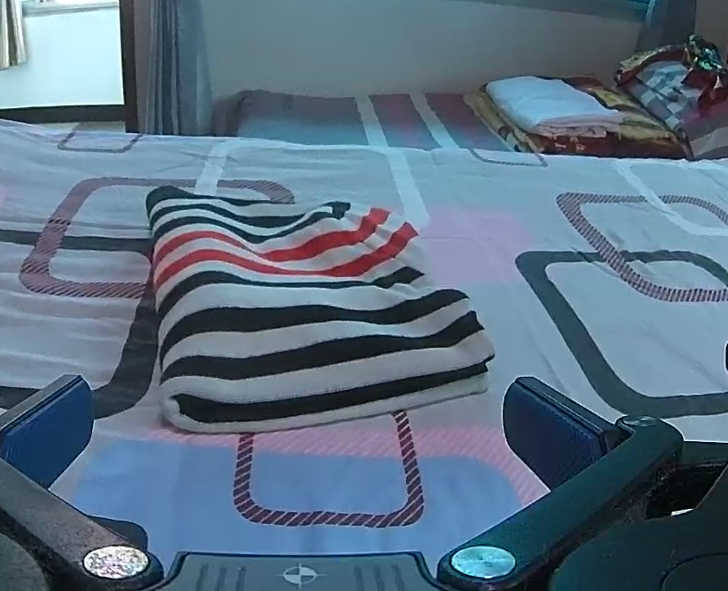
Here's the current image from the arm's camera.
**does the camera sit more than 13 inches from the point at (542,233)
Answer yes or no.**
yes

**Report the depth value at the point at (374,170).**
Estimated at 30.4 inches.

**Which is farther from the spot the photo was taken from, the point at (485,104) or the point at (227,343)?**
The point at (485,104), by depth.

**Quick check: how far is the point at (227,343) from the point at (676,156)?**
About 65.3 inches apart.

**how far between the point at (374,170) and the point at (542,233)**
It's about 9.0 inches.

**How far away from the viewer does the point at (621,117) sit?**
Roughly 63.9 inches from the viewpoint.

